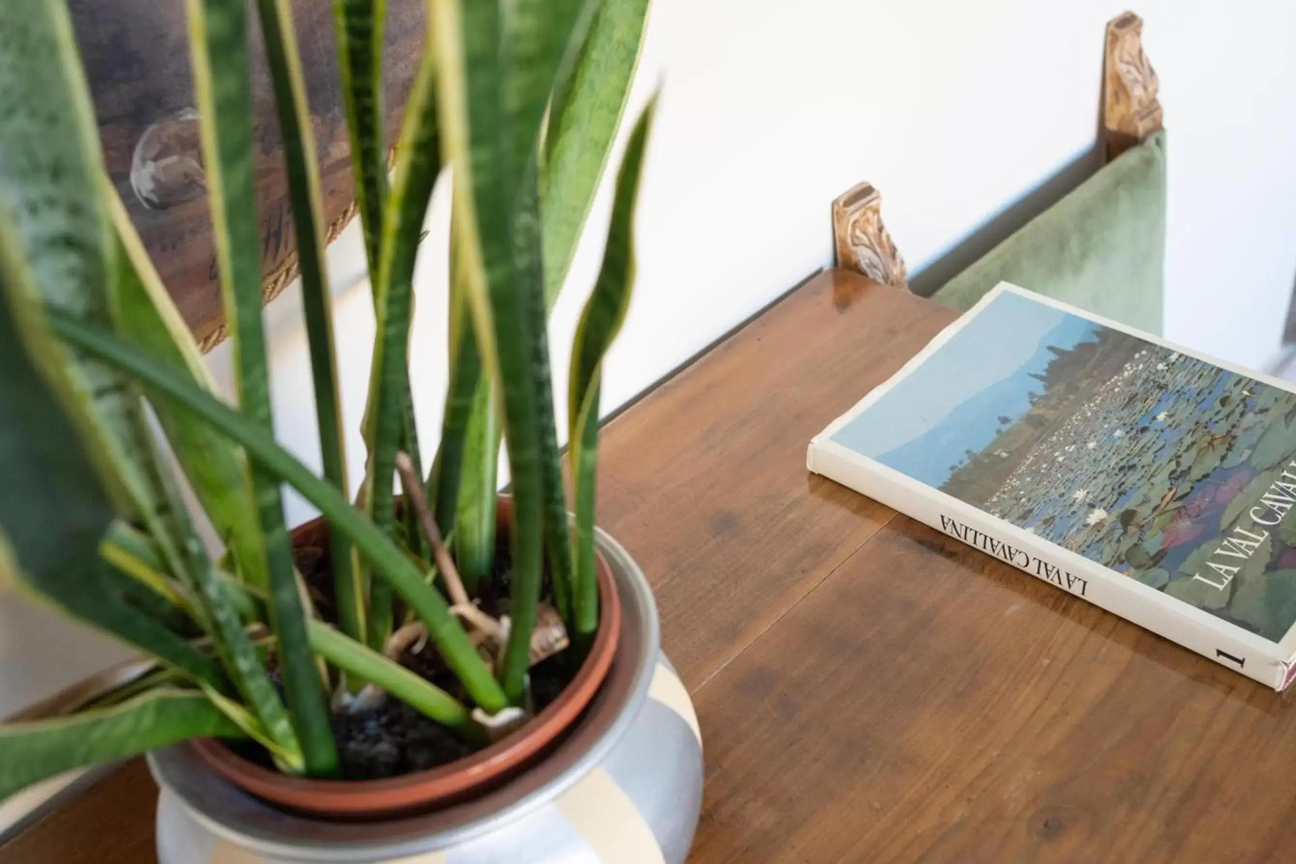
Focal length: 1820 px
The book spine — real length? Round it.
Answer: Approximately 27 centimetres.
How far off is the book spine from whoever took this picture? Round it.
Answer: I'd estimate 93 centimetres.
